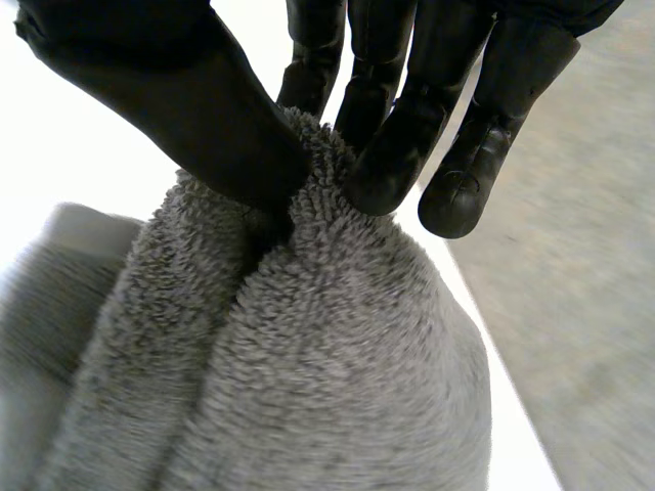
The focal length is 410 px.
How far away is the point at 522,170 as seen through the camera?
0.679m

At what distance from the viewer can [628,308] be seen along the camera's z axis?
1.730 ft

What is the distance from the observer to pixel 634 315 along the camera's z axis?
0.522 meters

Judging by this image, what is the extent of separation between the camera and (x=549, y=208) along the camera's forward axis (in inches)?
24.92

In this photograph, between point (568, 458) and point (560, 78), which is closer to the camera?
point (568, 458)

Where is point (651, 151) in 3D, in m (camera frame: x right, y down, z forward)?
(0.459, -0.127, 0.560)

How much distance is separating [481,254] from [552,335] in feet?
0.550

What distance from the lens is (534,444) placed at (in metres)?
0.529

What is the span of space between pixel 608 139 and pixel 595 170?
51mm

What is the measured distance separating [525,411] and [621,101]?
48.5 centimetres

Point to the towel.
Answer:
[306,389]

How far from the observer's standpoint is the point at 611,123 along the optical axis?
60.6 centimetres

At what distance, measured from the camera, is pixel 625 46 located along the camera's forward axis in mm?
624

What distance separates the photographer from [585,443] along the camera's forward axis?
1.699ft

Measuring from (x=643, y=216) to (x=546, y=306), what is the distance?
17.6 cm

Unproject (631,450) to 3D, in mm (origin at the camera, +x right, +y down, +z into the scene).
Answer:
(375, 254, 486)
